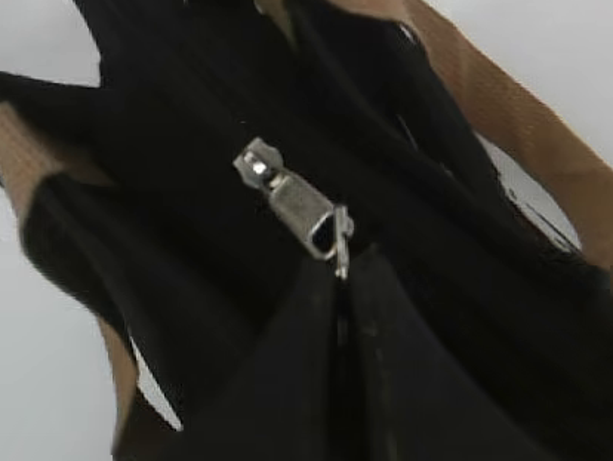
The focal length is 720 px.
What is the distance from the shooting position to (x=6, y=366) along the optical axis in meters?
0.371

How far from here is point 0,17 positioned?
1.472ft

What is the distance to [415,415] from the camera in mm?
77

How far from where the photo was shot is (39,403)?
359 millimetres

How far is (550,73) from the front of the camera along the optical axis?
32.9 cm

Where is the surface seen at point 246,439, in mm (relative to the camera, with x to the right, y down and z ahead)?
(-6, 20, 73)

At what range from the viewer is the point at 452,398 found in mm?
80

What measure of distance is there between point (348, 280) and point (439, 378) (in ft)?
0.093

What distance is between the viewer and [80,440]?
1.141ft

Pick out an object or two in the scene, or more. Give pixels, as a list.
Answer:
- slider (299, 209)

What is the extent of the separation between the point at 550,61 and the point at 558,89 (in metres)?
0.016

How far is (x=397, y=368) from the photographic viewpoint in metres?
0.086

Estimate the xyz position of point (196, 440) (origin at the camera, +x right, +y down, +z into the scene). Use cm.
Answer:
(-1.1, 2.0, 7.4)

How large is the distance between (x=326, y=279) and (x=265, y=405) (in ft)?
0.105
